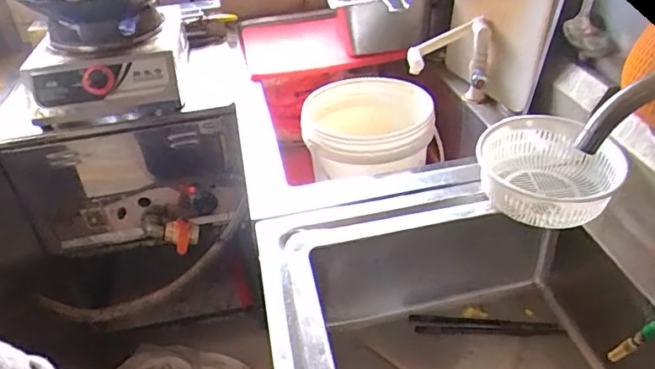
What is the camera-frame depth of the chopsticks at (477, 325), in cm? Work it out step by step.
Edge pixels: (410, 322), (565, 332)
Actual size parallel to the image plane ≈ 26.1 cm
Apparent size = sqrt((565 - 410)^2 + (332 - 322)^2) = 155 px
Focal length ≈ 530 px
Distance = focal length * actual size / apparent size = 530 * 26.1 / 155 = 89.2 cm
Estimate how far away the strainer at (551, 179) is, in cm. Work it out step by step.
Edge pixels: (479, 171), (628, 171)
Actual size parallel to the image plane ≈ 23.8 cm
Apparent size = 628 - 479 = 149 px
Distance = focal length * actual size / apparent size = 530 * 23.8 / 149 = 84.7 cm
